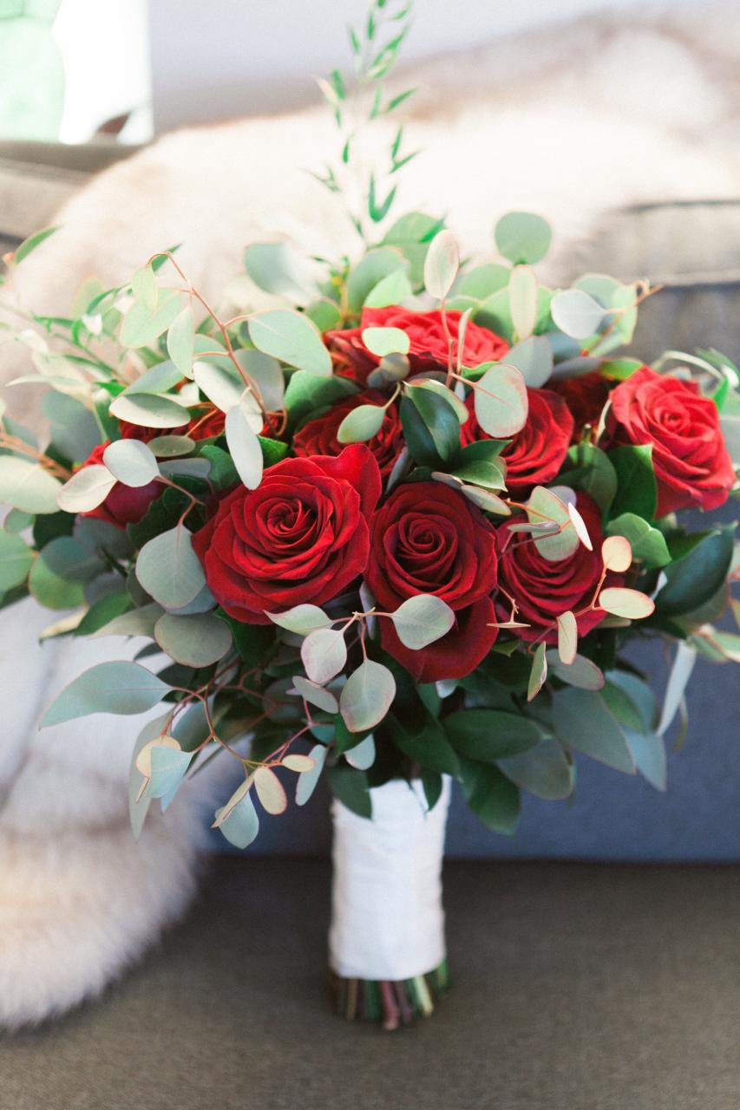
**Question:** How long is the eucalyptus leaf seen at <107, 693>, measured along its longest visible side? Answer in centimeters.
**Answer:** about 6.3 cm

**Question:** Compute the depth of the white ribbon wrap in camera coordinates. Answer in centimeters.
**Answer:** about 85.1 cm

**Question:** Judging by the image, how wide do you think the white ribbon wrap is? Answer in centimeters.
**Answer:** about 6.7 cm

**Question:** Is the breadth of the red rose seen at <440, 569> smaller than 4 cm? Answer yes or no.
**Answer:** no

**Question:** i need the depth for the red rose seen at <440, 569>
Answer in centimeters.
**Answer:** about 67.7 cm

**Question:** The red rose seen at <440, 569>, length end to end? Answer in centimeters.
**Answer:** about 9.8 cm

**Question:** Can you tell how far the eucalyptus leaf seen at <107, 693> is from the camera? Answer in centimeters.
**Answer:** about 71.1 cm

